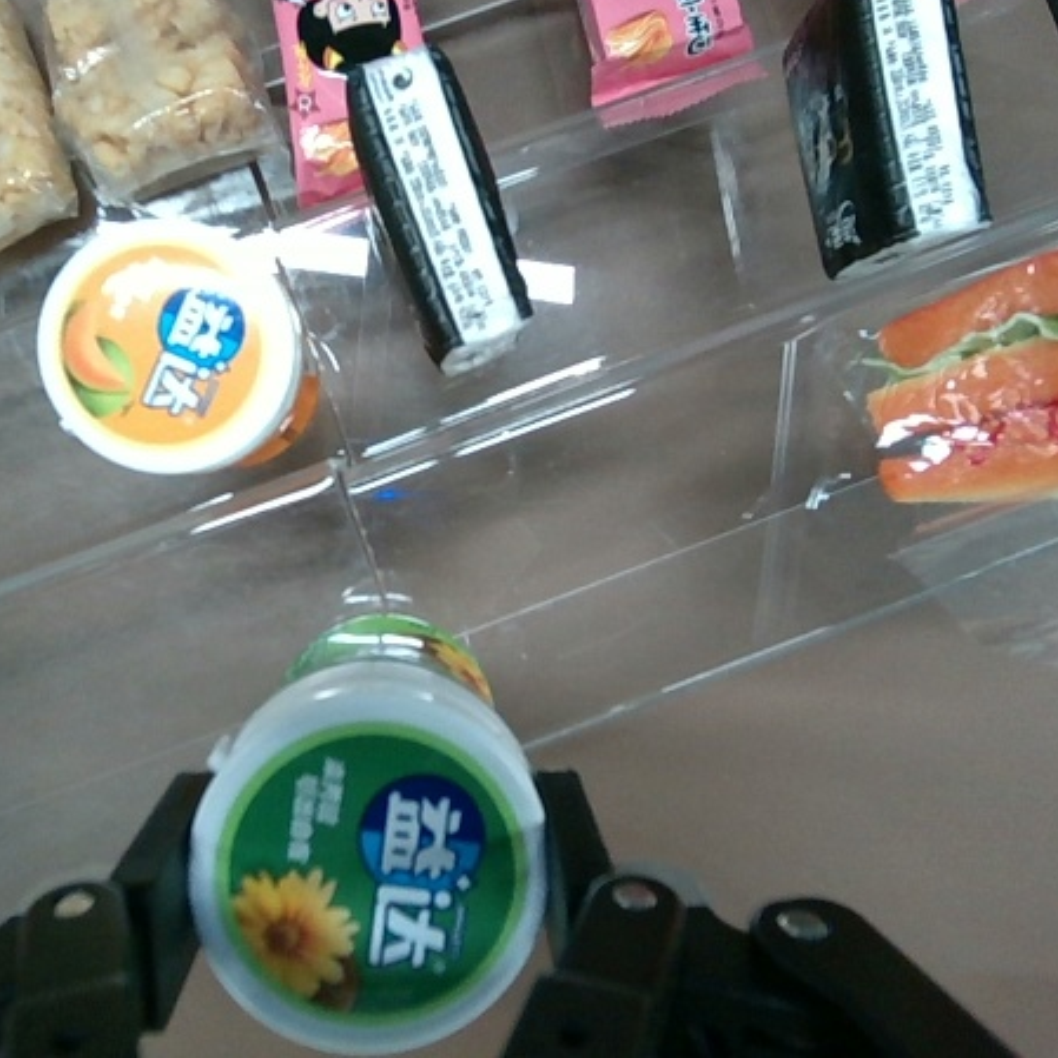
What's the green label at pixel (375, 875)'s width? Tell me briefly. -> The green label at pixel (375, 875) measures 4.4 cm across.
